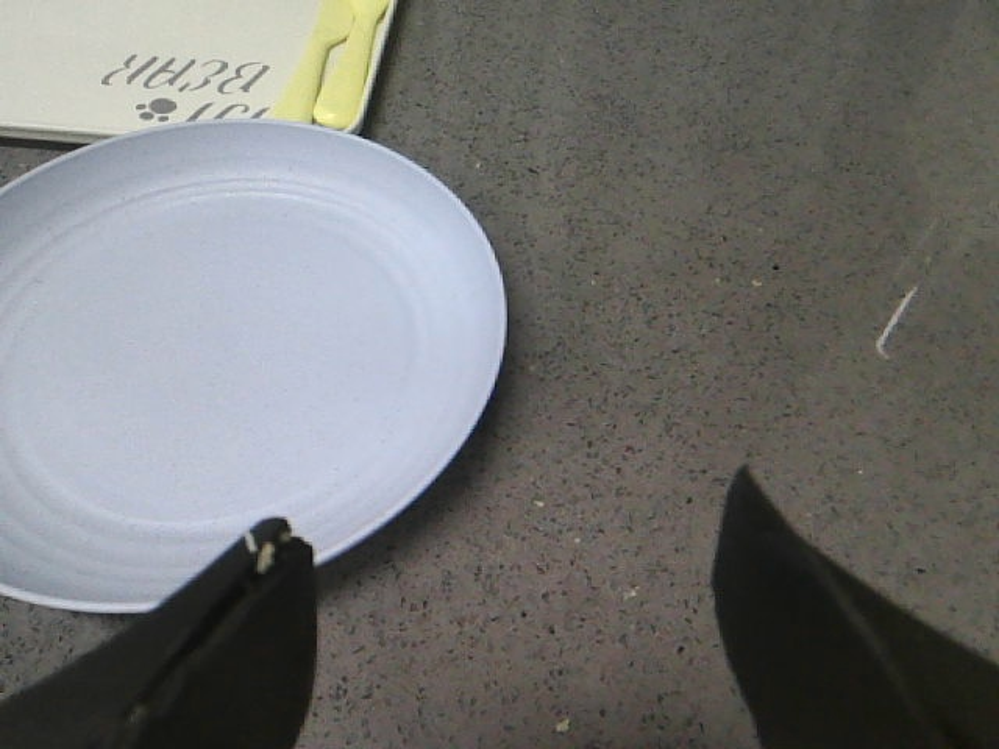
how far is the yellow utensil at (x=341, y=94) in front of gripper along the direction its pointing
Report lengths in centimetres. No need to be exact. It's 32 cm.
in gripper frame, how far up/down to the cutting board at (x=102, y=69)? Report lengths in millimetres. It's 69 mm up.
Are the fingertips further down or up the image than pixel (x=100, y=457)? The fingertips are further down in the image.
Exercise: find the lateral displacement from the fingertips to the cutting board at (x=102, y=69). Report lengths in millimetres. 216 mm left, roughly.
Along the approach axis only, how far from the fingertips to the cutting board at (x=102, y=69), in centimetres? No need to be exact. Close to 34 cm.
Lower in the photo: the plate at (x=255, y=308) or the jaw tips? In the photo, the jaw tips appear lower than the plate at (x=255, y=308).
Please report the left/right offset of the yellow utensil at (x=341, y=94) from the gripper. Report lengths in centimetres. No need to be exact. Estimate: 8 cm left.
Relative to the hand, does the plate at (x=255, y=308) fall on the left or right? Left for the plate at (x=255, y=308).
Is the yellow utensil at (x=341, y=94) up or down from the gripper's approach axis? Move up.
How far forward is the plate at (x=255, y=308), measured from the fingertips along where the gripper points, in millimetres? The plate at (x=255, y=308): 209 mm.
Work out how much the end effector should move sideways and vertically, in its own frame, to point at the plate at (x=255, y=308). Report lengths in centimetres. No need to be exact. It's 10 cm left and 2 cm down.
